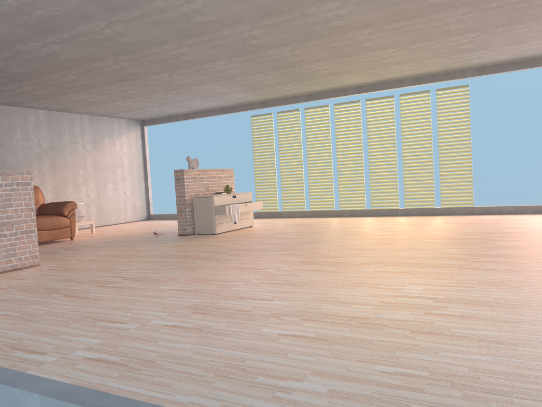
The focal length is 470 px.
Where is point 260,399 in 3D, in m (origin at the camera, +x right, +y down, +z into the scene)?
(-0.04, 0.71, 1.70)

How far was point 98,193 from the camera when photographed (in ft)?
34.3

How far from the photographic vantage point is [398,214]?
8682mm

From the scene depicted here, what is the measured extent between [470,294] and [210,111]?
8.51 m

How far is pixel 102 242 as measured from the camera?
23.5 ft

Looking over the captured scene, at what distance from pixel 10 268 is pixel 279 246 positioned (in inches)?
115

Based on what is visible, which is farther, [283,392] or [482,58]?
[482,58]

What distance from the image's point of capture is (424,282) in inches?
131

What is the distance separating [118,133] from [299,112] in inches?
174

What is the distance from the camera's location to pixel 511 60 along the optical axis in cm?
749

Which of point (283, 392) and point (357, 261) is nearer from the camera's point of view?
point (283, 392)

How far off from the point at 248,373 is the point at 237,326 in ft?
2.12

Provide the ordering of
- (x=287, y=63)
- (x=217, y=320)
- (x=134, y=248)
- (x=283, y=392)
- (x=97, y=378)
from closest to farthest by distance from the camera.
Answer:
(x=283, y=392) → (x=97, y=378) → (x=217, y=320) → (x=134, y=248) → (x=287, y=63)

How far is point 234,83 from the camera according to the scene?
7.94m

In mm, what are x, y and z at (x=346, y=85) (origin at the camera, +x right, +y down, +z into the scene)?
(1400, -2187, 8715)

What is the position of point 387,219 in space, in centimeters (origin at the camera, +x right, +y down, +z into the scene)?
(205, 27, 824)

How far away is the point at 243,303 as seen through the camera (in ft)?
10.0

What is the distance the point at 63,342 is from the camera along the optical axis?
2.49 metres

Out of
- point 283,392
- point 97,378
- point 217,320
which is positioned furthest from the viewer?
point 217,320

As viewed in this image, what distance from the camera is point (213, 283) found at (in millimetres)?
3730

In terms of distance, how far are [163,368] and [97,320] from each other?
1006 millimetres

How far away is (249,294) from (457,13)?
3.89 metres

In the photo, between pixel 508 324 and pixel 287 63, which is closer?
pixel 508 324
